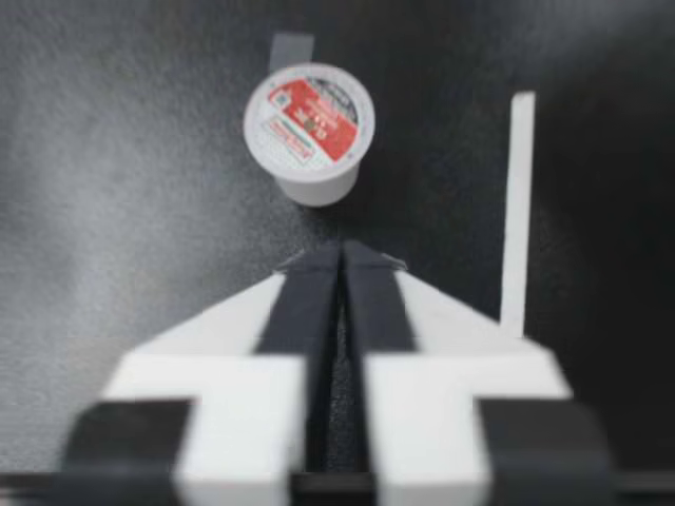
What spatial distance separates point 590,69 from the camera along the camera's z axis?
0.301 m

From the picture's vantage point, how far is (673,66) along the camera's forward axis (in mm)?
300

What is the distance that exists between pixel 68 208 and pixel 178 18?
104 mm

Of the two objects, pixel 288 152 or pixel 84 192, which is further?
pixel 84 192

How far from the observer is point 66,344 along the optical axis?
272 millimetres

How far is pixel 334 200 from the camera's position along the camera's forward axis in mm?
275

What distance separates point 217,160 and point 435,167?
0.310 ft

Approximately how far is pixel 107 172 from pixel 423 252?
0.142 meters

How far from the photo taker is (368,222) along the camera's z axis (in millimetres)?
283

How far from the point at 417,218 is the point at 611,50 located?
121 millimetres

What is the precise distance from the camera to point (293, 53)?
30.9cm

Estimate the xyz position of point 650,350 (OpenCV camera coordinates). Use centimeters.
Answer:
(12.4, 3.4, 26.3)

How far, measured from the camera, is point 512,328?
0.268m

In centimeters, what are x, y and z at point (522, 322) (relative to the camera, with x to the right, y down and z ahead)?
(7.5, 2.4, 26.8)

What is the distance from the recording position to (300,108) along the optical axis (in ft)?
0.845

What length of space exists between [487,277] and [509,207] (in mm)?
33

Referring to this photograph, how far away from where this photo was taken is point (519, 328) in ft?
0.879

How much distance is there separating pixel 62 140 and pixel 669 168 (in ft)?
0.867

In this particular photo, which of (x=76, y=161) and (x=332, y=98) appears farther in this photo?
(x=76, y=161)

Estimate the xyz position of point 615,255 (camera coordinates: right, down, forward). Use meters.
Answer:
(0.115, -0.003, 0.275)

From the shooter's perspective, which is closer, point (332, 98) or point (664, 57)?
point (332, 98)
